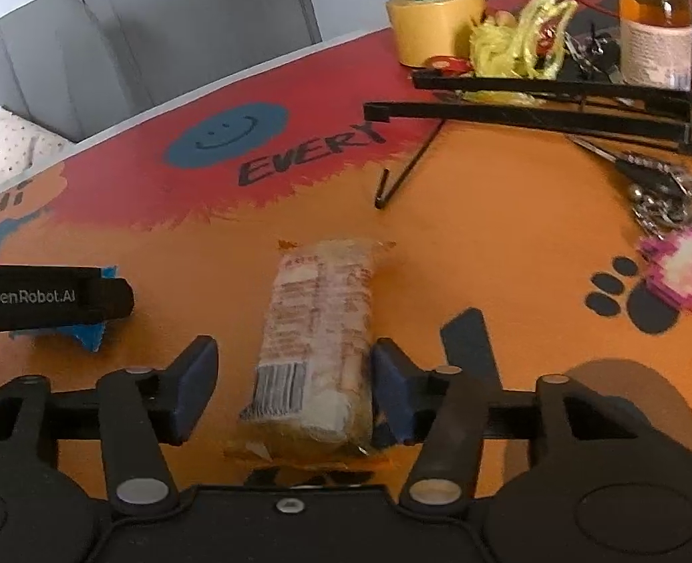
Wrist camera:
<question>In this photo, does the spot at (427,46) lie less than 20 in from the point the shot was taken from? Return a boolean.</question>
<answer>True</answer>
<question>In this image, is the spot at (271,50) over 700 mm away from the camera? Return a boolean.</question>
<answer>True</answer>
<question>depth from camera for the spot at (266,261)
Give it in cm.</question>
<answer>23.3 cm or so.</answer>
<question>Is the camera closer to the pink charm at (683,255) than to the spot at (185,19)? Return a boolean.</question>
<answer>True</answer>
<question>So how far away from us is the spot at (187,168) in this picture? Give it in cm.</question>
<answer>32.4 cm or so.</answer>
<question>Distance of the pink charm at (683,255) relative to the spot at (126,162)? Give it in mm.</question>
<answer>My estimate is 373 mm.</answer>
